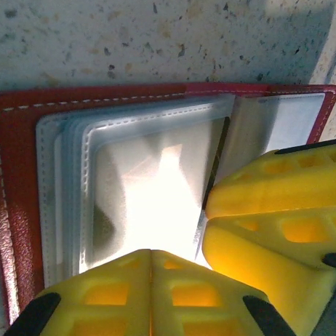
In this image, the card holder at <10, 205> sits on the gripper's left.
